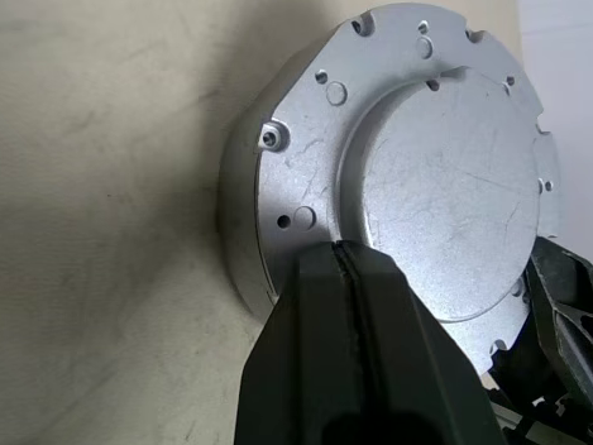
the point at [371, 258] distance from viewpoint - 86 millimeters.
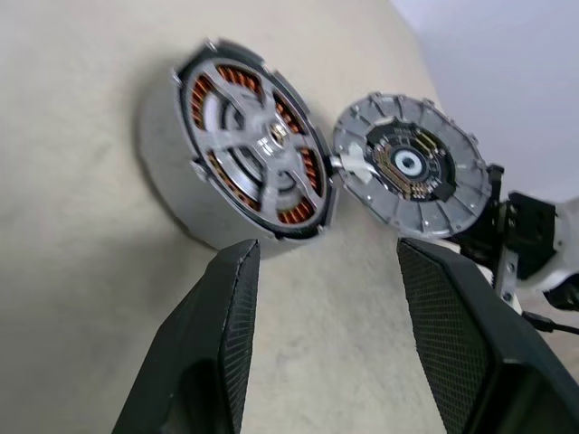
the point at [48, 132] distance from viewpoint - 105 millimeters.
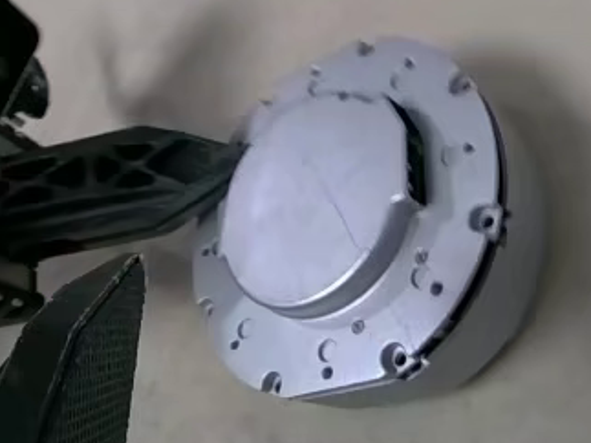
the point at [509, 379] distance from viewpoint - 164 millimeters.
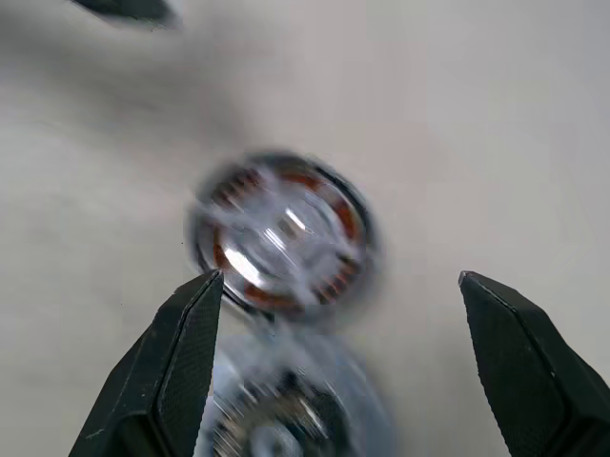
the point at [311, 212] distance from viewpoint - 155 millimeters.
